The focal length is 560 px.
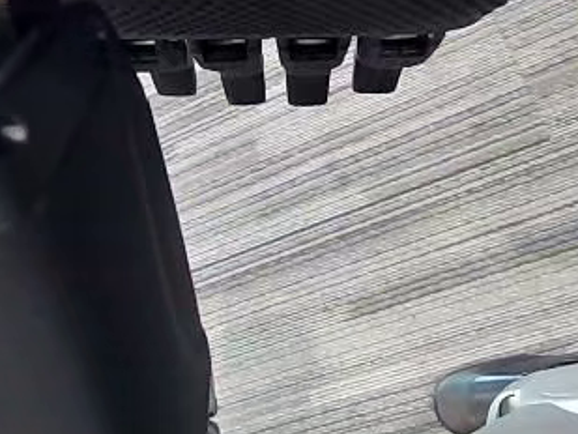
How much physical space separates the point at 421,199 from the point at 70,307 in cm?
56.7

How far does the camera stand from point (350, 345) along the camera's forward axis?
607 millimetres

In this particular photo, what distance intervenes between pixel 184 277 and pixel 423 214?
1.771 ft

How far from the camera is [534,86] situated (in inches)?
22.74

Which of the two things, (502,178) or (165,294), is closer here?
(165,294)

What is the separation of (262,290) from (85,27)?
0.586 m

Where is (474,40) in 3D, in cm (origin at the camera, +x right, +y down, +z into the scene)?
(19.3, -18.5, 59.5)

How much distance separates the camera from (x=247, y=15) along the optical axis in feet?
0.240

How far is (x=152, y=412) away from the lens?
0.215 feet

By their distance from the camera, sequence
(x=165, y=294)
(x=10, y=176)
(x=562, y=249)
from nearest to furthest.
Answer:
(x=10, y=176) < (x=165, y=294) < (x=562, y=249)

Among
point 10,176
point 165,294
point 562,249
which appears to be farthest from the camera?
point 562,249

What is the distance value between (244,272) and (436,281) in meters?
0.208

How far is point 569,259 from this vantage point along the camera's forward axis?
55.5 centimetres

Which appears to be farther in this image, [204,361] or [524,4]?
[524,4]

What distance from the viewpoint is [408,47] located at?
10.3 centimetres

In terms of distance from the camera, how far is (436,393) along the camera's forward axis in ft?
1.866

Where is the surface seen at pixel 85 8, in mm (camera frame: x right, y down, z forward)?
(-23, -24, 62)

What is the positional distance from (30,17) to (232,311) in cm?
60.6

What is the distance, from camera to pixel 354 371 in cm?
60.4

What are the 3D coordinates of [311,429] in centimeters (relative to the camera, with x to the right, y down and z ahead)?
(2.2, 22.4, 61.3)

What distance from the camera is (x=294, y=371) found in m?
0.622

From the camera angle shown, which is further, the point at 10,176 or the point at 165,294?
the point at 165,294
